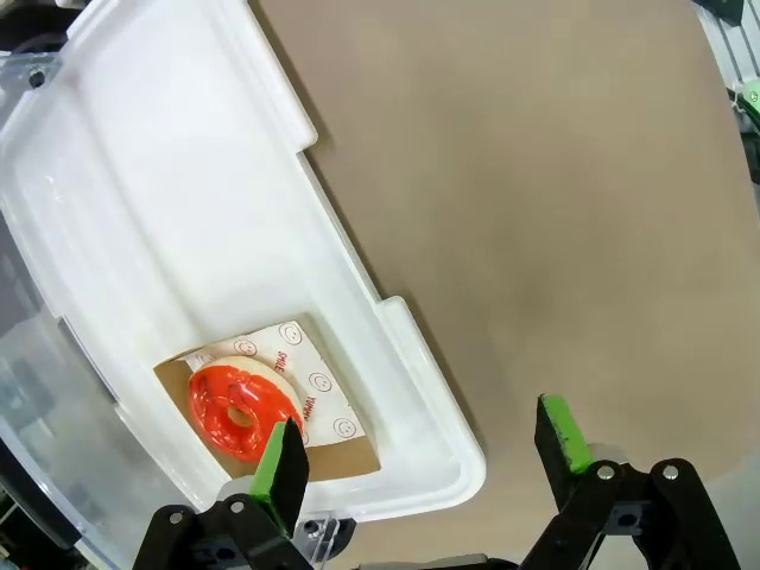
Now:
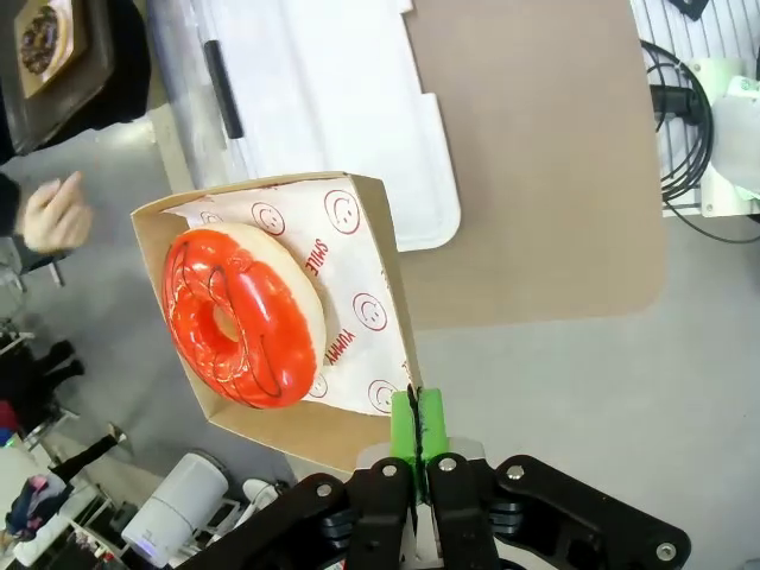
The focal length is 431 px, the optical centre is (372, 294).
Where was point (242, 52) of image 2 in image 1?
[79, 248]
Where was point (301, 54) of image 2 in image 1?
[166, 233]
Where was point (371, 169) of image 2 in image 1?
hidden
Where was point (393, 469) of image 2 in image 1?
on the gripper
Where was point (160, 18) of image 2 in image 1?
out of view
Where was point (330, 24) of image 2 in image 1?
[199, 163]
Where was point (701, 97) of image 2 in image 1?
out of view
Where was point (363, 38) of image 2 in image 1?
[269, 176]
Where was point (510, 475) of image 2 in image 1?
on the gripper
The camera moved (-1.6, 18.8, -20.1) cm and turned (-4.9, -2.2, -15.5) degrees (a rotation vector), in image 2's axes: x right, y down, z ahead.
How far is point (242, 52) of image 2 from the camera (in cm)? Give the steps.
Match in image 1: (79, 248)
Lens distortion: too large to triangulate
Depth: about 44.9 cm
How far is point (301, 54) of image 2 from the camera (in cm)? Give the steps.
Match in image 1: (166, 233)
Lens distortion: too large to triangulate
Depth: about 43.9 cm
